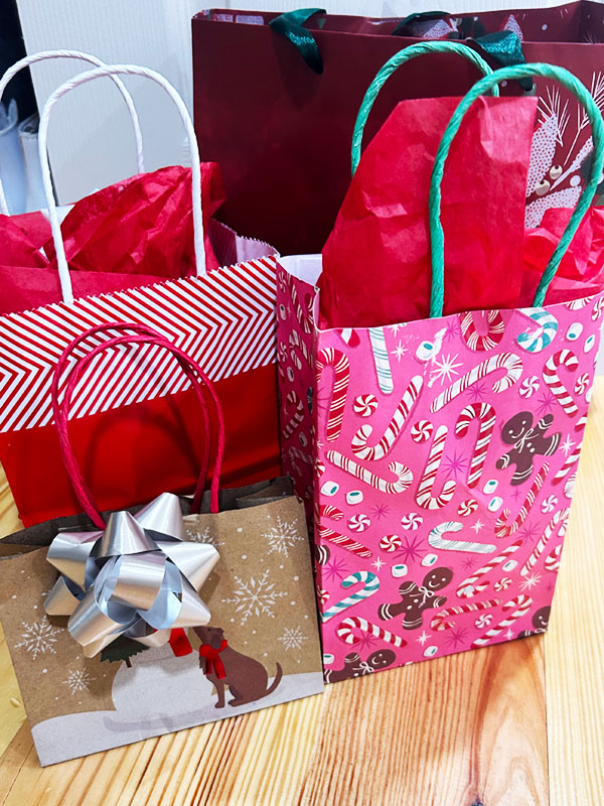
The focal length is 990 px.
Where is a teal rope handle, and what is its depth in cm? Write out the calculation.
Pixel: (393, 68)
Edges: (352, 133), (460, 43)
Span in the image = sqrt((460 - 352)^2 + (133 - 43)^2) = 141 px
Actual span: about 7.0 cm
Depth = focal length * actual span / span in the image = 990 * 7.0 / 141 = 49.1 cm
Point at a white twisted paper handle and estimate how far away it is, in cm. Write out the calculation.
Pixel: (46, 167)
Edges: (70, 302), (129, 64)
Span in the image = sqrt((129 - 70)^2 + (302 - 64)^2) = 245 px
Actual span: about 13.4 cm
Depth = focal length * actual span / span in the image = 990 * 13.4 / 245 = 54.1 cm
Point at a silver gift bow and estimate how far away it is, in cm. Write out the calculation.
Pixel: (131, 577)
Edges: (44, 608), (213, 547)
Span in the image = sqrt((213 - 44)^2 + (608 - 547)^2) = 180 px
Actual span: about 8.8 cm
Depth = focal length * actual span / span in the image = 990 * 8.8 / 180 = 48.4 cm
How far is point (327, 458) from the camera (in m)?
0.50
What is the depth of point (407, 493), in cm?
51.3
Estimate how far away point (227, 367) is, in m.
0.60
